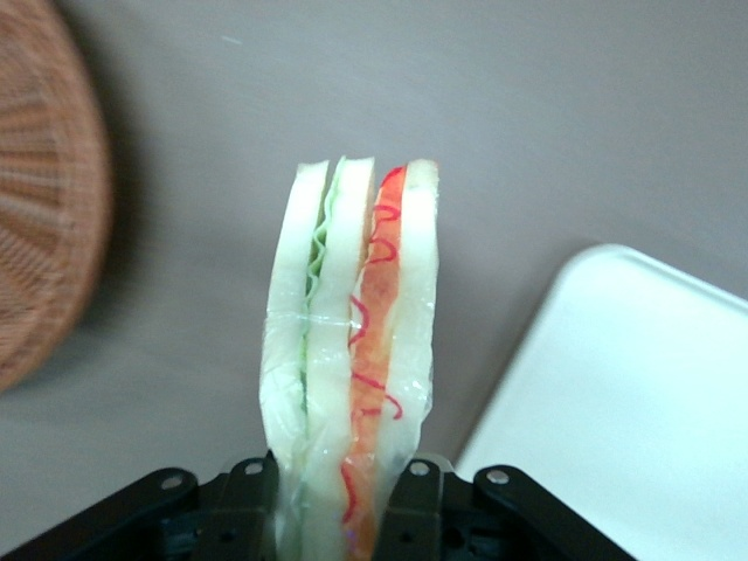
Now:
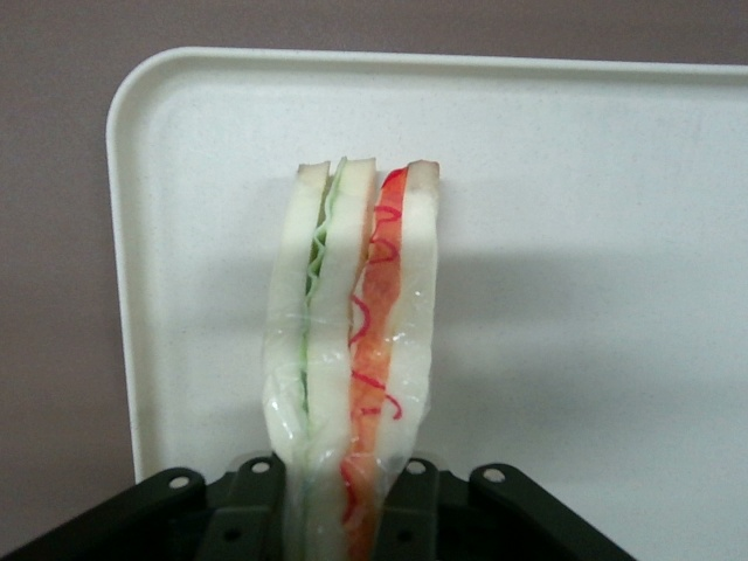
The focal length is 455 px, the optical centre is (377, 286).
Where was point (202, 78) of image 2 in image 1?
[623, 260]
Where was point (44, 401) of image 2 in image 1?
hidden
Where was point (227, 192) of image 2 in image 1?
[600, 324]
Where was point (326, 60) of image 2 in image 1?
[701, 283]
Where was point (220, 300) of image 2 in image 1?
[561, 380]
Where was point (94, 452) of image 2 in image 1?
[433, 432]
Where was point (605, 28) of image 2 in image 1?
out of view
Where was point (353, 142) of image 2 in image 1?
[685, 328]
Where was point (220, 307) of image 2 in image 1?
[558, 384]
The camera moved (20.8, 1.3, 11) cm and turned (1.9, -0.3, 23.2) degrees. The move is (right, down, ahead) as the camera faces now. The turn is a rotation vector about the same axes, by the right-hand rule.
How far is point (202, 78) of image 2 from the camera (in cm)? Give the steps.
In image 1: (623, 260)
Lens distortion: small
Without the rotation = (623, 260) rotated by (-1.9, 0.3, -23.2) degrees = (598, 180)
Shift in x = 598 - 202 = 396 px
Pixels from centre = 598 - 377 = 221 px
Depth = (focal length * move right - pixels from centre * move ahead) / shift = (455 * 20.8 - 221 * 11) / 396 = (9464 - 2431) / 396 = 7033 / 396 = 17.8 cm
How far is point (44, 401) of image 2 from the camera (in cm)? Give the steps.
In image 1: hidden, so can't triangulate
Depth ~ 19.8 cm
